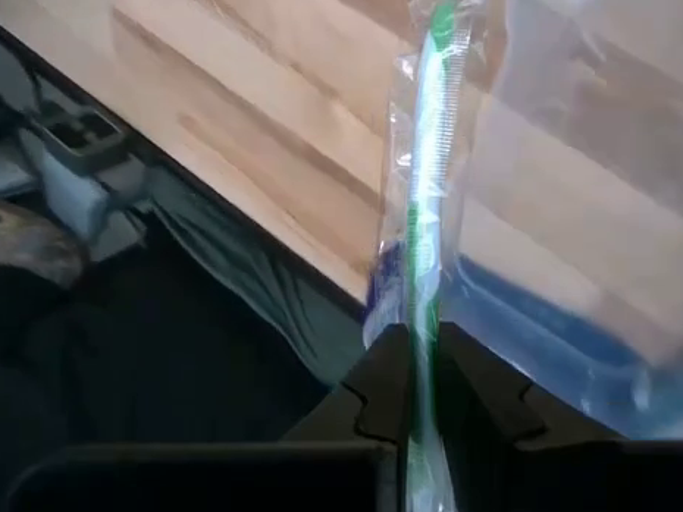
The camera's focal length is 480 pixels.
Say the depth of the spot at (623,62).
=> About 17.9cm from the camera.
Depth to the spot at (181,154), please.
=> Depth: 39.1cm.
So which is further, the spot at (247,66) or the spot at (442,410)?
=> The spot at (247,66) sits farther back.
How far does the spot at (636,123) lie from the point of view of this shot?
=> About 18.4cm from the camera.
